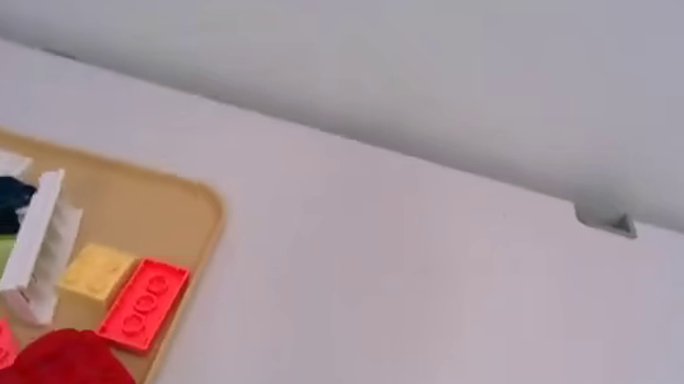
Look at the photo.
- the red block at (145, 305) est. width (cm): 3.4
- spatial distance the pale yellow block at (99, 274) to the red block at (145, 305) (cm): 3.4
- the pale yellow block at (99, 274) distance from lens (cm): 31.1
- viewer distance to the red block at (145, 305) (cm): 31.6
